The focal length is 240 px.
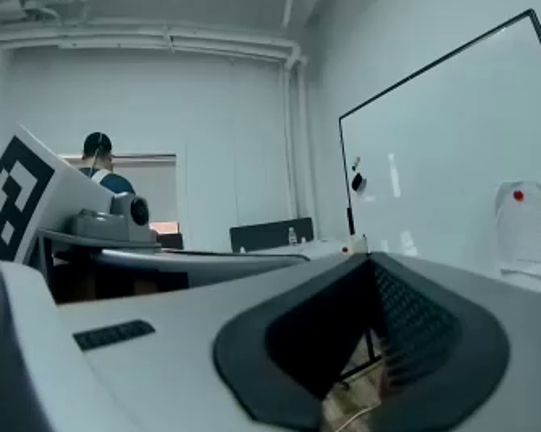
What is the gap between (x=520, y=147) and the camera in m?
0.42

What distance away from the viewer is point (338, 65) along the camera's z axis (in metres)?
1.93

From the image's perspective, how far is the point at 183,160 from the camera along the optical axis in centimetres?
238.8

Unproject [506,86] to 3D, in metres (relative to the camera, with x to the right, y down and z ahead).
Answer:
(0.649, -0.335, 0.399)

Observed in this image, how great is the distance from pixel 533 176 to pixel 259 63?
269.4 cm

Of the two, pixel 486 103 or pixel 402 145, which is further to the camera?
pixel 402 145

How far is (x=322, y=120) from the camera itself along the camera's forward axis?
2.42 m

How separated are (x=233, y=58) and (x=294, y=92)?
2.534 ft

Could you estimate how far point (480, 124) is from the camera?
52.1cm

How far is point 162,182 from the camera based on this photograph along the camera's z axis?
2.42 meters

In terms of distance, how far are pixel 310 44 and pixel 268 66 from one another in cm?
59.3

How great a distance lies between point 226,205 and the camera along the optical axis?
2.47m

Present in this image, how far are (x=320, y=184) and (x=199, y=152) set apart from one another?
4.053 feet

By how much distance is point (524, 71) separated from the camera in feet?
1.09

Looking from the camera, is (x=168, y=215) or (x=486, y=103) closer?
(x=486, y=103)

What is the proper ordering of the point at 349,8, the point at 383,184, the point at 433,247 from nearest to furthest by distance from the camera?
the point at 433,247
the point at 383,184
the point at 349,8

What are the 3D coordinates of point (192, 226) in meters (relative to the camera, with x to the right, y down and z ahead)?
(-0.714, 0.110, 2.435)

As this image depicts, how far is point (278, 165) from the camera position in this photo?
8.187ft

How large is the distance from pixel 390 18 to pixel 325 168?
1.57 m

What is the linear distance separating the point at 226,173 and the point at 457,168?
2.10 m

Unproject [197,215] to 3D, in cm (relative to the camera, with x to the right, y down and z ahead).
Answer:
(-67.4, 0.6, 243.8)

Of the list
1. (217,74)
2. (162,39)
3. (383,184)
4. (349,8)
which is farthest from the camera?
(217,74)

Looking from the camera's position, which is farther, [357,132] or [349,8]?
[349,8]
